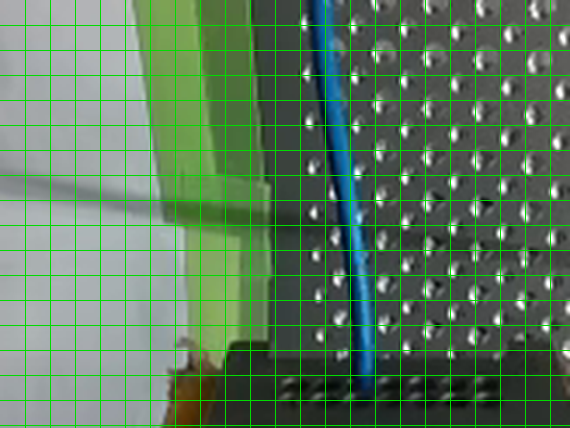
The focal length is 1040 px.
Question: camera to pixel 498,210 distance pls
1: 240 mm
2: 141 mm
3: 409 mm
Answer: 3

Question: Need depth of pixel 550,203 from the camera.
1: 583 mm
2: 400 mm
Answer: 2

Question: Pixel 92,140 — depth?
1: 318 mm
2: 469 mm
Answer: 2

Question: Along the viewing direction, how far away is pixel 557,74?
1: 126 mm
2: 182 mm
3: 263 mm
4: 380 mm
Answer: 4

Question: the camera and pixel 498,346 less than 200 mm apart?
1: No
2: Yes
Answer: 1

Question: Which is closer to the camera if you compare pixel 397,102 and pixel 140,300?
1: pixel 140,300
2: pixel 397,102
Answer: 2

